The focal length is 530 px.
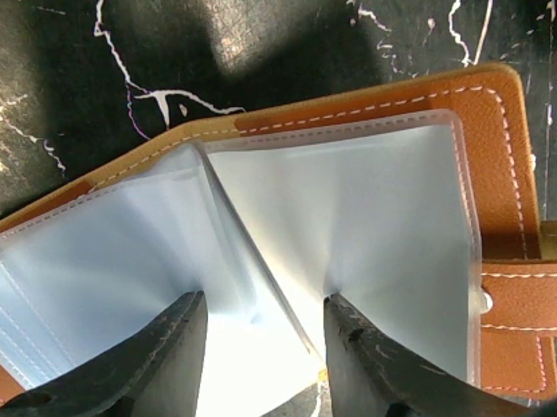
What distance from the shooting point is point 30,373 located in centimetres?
13.5

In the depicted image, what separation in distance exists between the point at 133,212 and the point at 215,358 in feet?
0.180

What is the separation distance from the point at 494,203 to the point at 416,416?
6.1 cm

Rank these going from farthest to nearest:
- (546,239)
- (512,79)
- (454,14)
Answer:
1. (454,14)
2. (546,239)
3. (512,79)

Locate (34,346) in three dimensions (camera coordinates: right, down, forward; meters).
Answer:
(-0.064, 0.036, 0.133)

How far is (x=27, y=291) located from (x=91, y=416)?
83 millimetres

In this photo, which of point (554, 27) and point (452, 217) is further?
point (554, 27)

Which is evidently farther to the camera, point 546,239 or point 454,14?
point 454,14

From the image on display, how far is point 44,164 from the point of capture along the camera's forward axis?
0.125 meters

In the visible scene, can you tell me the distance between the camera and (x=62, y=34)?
0.375 ft

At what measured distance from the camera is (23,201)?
0.127 metres

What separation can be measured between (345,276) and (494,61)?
0.247 ft

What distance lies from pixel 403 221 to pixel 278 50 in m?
0.052

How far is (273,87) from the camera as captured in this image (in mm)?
134

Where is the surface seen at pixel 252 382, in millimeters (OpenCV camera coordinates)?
(-8, 56, 166)

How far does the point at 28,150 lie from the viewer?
122mm

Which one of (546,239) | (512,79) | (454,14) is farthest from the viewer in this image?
(454,14)

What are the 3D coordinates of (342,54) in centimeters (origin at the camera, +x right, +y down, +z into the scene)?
(1.6, -3.9, 13.6)

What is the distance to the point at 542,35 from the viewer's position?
151mm

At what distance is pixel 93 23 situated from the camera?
11.5 centimetres

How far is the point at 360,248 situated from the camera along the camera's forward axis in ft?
0.408

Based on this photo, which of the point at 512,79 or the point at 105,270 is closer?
the point at 512,79

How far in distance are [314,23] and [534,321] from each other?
0.285ft
